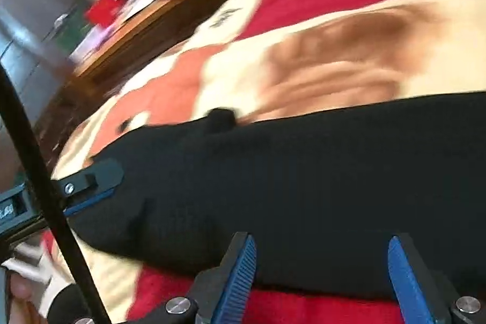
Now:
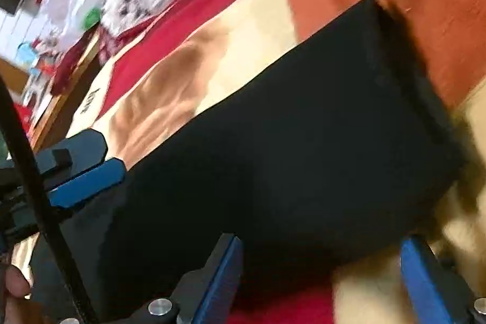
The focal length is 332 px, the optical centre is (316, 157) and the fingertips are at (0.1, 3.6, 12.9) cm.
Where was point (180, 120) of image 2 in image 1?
[377, 89]
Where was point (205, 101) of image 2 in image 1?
[417, 81]
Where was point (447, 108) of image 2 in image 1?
out of view
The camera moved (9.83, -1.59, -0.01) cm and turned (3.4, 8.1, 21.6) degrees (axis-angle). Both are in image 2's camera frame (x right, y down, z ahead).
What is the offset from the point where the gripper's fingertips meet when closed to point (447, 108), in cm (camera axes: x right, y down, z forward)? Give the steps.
Match in image 1: out of view, so can't triangulate
Depth by eye ≈ 11.3 cm
Right of the camera ≈ 4.8 cm
Down from the camera ≈ -1.8 cm
Offset = (right, down, depth) - fingertips = (4.8, -1.8, 11.3) - (0.1, 3.6, 12.9) = (4.7, -5.4, -1.6) cm
Between the fingers? no
